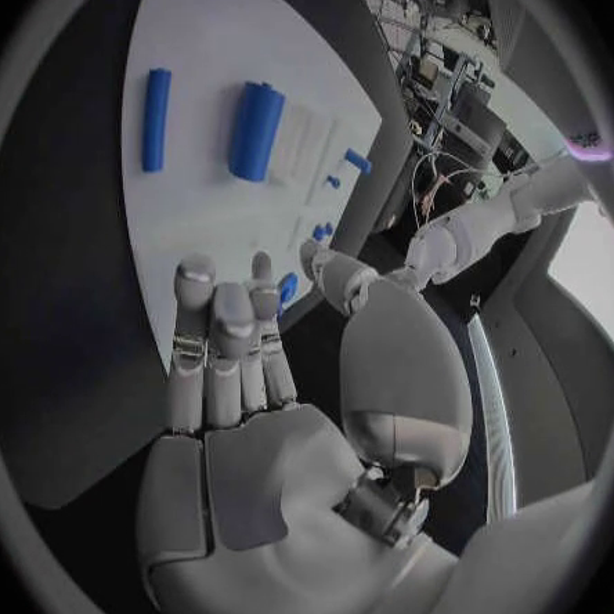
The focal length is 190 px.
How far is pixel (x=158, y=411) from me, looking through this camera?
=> 24.5cm
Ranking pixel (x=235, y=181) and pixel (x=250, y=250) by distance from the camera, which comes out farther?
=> pixel (x=250, y=250)
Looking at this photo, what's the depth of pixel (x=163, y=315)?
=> 16.2cm
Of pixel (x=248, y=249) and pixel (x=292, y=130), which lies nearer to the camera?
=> pixel (x=292, y=130)
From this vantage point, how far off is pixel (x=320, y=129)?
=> 18.5cm
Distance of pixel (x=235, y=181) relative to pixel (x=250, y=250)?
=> 8.6cm
